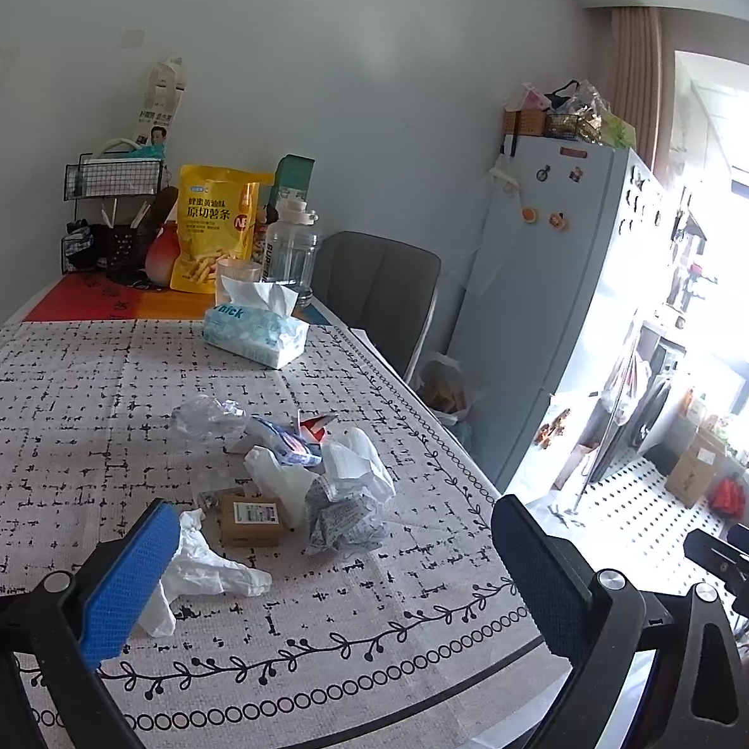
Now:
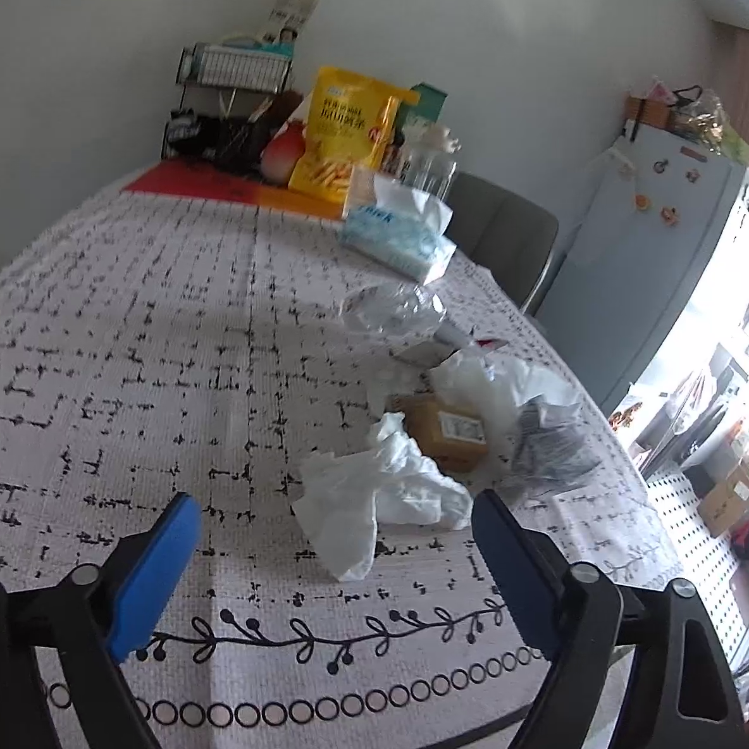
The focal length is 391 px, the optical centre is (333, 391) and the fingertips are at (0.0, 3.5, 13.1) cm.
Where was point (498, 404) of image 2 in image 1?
[291, 487]
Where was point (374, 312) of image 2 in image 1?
[193, 423]
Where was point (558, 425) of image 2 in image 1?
[345, 497]
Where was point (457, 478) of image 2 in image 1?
[257, 554]
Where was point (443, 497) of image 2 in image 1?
[223, 573]
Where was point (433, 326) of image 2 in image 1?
[242, 425]
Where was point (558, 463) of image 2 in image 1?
[345, 531]
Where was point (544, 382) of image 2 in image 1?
[338, 457]
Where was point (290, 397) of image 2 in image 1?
[131, 504]
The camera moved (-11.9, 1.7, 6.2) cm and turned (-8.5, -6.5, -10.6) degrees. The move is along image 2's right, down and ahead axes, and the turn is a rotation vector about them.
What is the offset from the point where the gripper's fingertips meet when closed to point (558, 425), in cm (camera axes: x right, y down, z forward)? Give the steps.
Match in image 1: (345, 497)
Lens distortion: too large to triangulate
Estimated depth ≈ 23.0 cm
Right of the camera ≈ 15.1 cm
Down from the camera ≈ 2.2 cm
Offset = (right, down, depth) - fingertips = (15.1, 2.2, 23.0) - (0.0, 3.5, 13.1) = (15.1, -1.3, 9.9) cm
Between the fingers? no
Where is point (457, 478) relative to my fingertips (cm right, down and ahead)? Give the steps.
Match in image 1: (257, 554)
Lens distortion: too large to triangulate
Estimated depth ≈ 24.2 cm
Right of the camera ≈ 8.1 cm
Down from the camera ≈ 5.7 cm
Offset = (right, down, depth) - fingertips = (8.1, 5.7, 24.2) - (0.0, 3.5, 13.1) = (8.1, 2.2, 11.1) cm
Between the fingers? no
